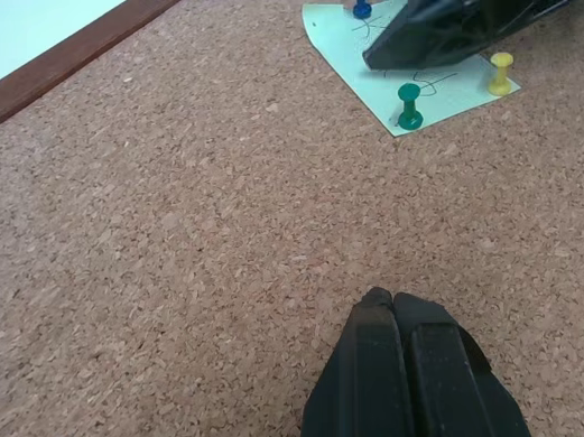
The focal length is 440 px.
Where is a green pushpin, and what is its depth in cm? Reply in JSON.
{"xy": [410, 118], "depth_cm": 14.0}
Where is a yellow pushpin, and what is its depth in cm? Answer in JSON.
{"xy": [500, 86], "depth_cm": 14.8}
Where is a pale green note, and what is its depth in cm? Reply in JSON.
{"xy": [452, 90], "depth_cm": 15.1}
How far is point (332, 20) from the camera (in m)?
0.176
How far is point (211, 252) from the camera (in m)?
0.118
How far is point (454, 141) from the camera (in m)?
0.138
